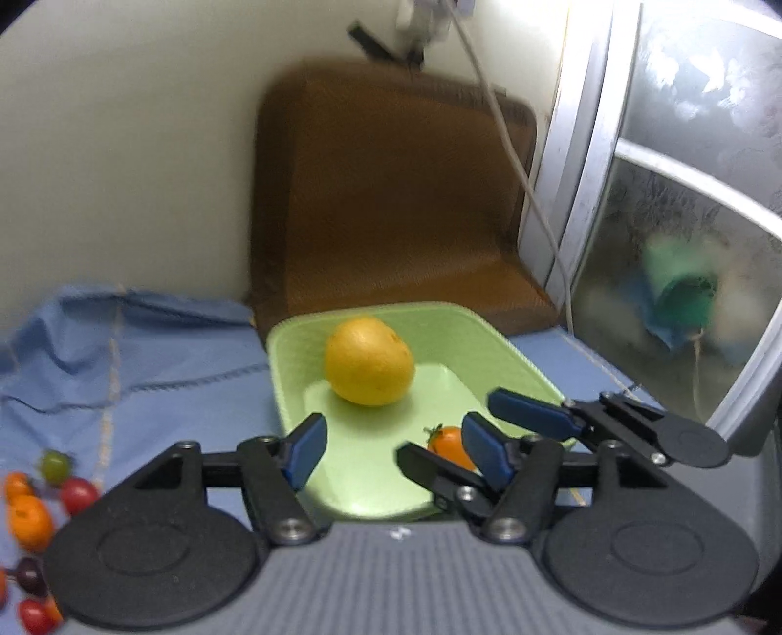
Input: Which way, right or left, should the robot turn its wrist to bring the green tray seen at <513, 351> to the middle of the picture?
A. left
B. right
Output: B.
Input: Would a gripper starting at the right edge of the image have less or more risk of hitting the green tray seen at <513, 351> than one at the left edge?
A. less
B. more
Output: B.
